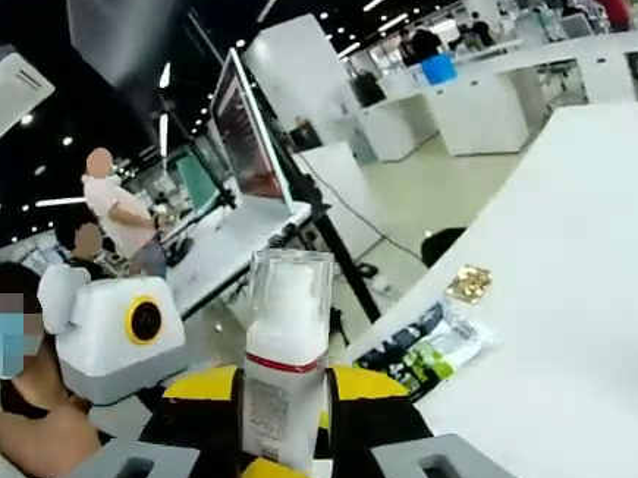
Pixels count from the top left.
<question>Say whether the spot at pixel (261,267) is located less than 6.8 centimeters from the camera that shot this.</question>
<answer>no</answer>
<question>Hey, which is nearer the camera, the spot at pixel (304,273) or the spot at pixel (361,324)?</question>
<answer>the spot at pixel (304,273)</answer>
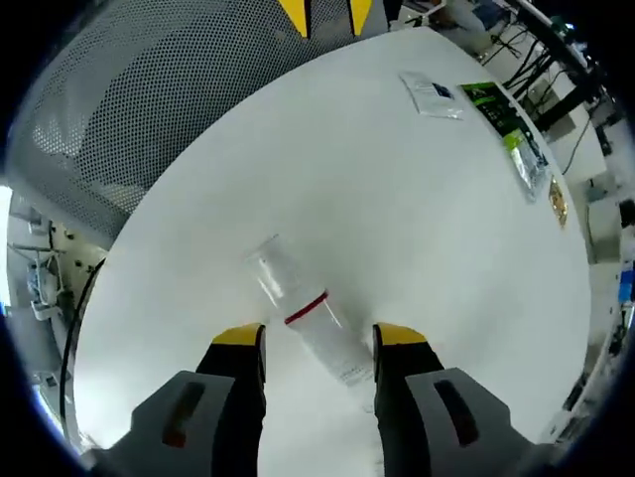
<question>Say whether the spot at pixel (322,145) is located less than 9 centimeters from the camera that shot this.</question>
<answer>no</answer>
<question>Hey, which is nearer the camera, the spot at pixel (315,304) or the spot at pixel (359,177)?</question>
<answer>the spot at pixel (315,304)</answer>
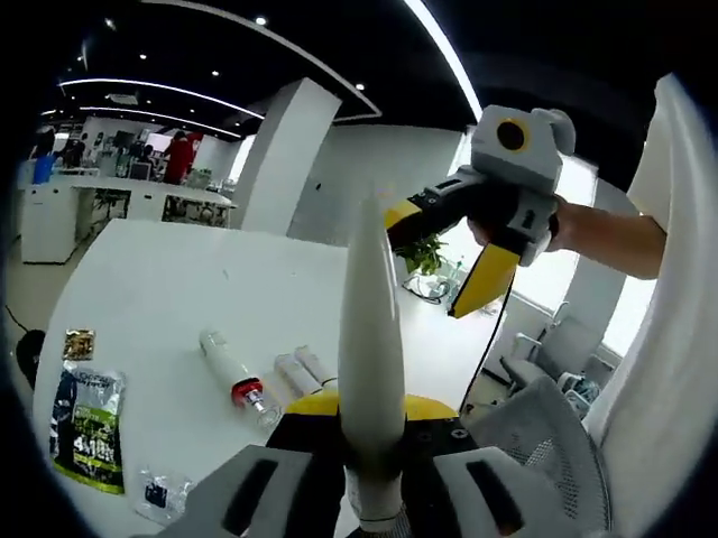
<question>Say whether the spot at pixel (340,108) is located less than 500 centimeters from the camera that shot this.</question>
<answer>yes</answer>
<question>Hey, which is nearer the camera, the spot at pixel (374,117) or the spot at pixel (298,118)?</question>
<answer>the spot at pixel (298,118)</answer>
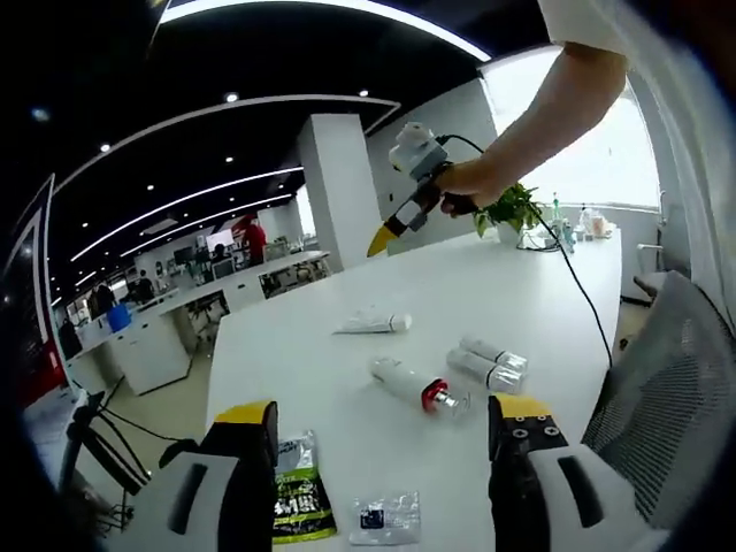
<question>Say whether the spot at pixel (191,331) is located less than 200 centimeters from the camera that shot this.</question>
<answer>no</answer>
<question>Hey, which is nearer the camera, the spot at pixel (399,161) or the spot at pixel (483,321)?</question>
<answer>the spot at pixel (399,161)</answer>
